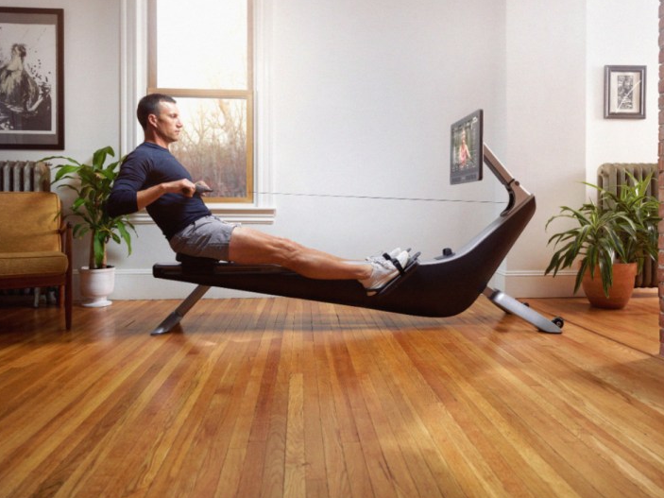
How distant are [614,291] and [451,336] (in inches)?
55.4

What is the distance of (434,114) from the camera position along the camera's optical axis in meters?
4.26

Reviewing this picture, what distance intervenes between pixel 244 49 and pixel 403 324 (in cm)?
237

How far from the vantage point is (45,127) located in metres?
4.03

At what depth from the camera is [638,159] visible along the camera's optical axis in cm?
433

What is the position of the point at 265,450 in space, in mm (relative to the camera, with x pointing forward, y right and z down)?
(1451, -168, 511)

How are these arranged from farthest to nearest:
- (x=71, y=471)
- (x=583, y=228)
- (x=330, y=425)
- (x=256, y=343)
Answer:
(x=583, y=228) > (x=256, y=343) > (x=330, y=425) > (x=71, y=471)

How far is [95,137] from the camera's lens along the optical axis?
4.08 meters

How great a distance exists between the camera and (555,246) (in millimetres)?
4027

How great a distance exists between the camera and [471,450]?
1.44 m

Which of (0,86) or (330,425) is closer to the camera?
(330,425)

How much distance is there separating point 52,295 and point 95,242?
0.54 metres

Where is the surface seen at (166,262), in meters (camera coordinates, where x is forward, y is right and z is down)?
(4.13, -1.20, 0.10)

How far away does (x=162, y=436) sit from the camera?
1548 millimetres

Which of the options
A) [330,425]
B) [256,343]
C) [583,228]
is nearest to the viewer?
[330,425]

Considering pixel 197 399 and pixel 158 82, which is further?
pixel 158 82

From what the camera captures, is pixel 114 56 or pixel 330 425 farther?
pixel 114 56

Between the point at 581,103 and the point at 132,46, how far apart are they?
10.4ft

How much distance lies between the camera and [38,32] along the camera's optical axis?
4010 millimetres

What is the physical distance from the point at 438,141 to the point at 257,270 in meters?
2.12

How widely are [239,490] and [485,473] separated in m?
0.56

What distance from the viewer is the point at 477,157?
267cm

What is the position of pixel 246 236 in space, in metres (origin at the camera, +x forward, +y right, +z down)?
(2.70, -0.41, -0.06)
